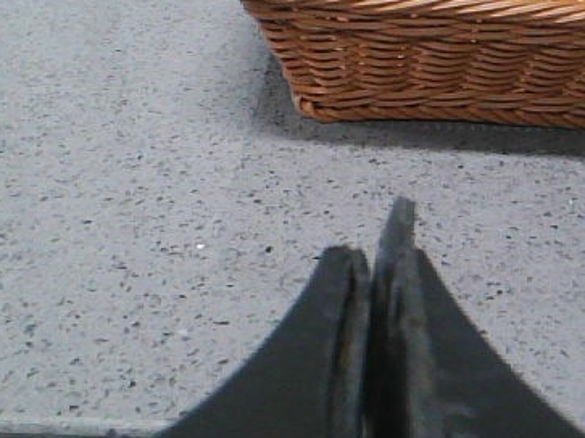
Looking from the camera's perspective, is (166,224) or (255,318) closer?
(255,318)

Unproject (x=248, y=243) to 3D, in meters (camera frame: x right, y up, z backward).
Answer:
(-0.013, -0.008, -0.254)

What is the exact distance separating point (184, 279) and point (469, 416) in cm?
17.3

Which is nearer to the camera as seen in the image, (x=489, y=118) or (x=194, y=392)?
(x=194, y=392)

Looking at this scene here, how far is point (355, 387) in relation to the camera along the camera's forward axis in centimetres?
9.3

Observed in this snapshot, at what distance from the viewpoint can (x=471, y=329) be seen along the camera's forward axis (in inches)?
3.66

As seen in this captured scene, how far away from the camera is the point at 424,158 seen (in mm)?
298

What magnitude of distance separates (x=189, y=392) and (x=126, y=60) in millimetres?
211

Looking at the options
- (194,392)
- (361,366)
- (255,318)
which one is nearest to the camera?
(361,366)

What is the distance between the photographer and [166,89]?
13.66 inches

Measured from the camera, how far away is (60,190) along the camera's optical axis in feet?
0.918

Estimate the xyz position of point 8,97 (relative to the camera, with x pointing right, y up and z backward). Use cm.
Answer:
(-11.6, 5.1, -33.9)

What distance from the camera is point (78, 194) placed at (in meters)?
0.278

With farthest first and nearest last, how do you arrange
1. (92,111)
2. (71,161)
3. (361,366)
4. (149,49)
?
(149,49) > (92,111) > (71,161) > (361,366)

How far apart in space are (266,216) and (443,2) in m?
0.094

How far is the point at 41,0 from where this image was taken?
1.438 feet

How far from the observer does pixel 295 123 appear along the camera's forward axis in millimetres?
322

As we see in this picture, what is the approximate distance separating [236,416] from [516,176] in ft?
0.767

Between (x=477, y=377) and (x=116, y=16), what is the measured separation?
37.9 centimetres

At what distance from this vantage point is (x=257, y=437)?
7.0cm

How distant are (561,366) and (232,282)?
0.095m

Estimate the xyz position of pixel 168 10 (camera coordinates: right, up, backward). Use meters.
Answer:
(-0.068, 0.113, -0.430)

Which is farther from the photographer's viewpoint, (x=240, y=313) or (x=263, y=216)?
(x=263, y=216)
